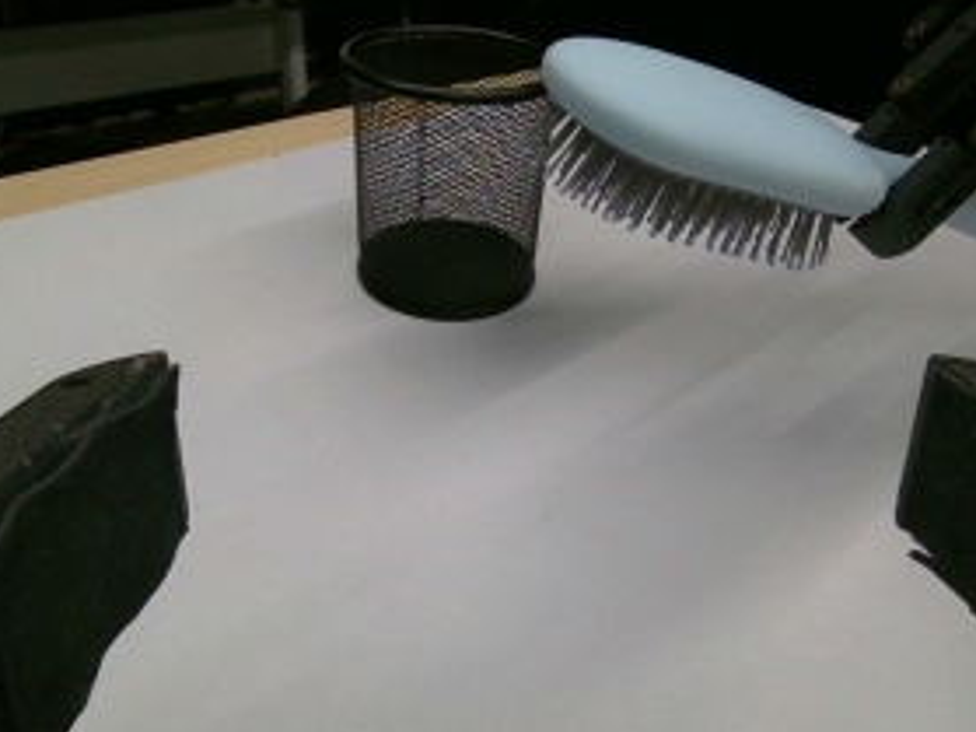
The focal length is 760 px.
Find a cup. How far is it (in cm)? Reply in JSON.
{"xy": [453, 110], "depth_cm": 27.2}
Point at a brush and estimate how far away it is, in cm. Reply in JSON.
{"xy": [697, 159], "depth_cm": 22.6}
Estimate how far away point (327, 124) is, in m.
0.551
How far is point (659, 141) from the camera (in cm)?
22.6
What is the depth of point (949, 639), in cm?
22.4
